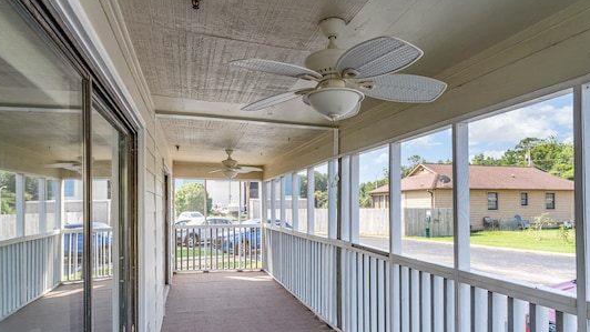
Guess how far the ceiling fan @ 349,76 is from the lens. 2.43 meters.
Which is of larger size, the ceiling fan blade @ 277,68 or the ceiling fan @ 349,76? The ceiling fan.
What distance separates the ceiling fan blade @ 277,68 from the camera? 2.36 meters.
